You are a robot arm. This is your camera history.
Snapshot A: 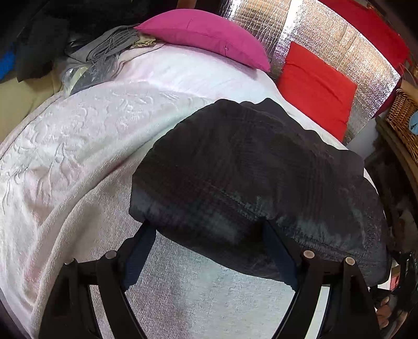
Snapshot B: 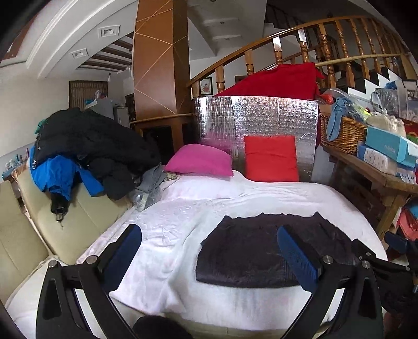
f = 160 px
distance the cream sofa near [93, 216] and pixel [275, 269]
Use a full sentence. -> The straight-line distance between the cream sofa near [93, 216] and pixel [275, 269] is 73.4 centimeters.
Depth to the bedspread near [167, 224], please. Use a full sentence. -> The distance between the lens and the bedspread near [167, 224] is 65.5 centimeters.
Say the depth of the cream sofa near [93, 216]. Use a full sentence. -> From the viewpoint of this photo, the cream sofa near [93, 216] is 58.0 centimeters away.
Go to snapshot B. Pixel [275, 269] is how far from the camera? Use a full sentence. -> The distance from the camera to pixel [275, 269] comes out to 33.7 centimeters.
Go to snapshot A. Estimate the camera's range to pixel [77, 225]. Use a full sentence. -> Pixel [77, 225] appears at a camera distance of 11.7 centimeters.
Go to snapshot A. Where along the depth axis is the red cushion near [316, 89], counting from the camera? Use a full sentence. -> From the lens, the red cushion near [316, 89] is about 48.2 centimeters away.
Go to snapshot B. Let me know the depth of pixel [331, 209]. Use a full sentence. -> Pixel [331, 209] lies at roughly 62.4 centimeters from the camera.
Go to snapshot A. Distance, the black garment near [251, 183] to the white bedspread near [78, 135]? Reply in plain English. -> Straight-line distance, the black garment near [251, 183] to the white bedspread near [78, 135]: 25.6 centimeters.
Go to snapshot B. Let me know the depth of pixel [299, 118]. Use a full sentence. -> The depth at pixel [299, 118] is 101.6 centimeters.
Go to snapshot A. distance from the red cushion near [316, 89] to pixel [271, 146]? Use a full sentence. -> The distance of the red cushion near [316, 89] from pixel [271, 146] is about 61.9 centimeters.
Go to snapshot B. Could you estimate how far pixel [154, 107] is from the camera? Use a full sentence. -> Looking through the camera, pixel [154, 107] is about 108.0 centimeters away.
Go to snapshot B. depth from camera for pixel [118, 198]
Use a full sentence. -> The depth at pixel [118, 198] is 68.3 centimeters.
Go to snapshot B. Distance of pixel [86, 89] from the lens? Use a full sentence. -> The distance from the camera to pixel [86, 89] is 297.8 centimeters.
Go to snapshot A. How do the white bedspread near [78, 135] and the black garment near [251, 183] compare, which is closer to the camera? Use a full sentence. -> Between the black garment near [251, 183] and the white bedspread near [78, 135], the nearer to the camera turns out to be the black garment.
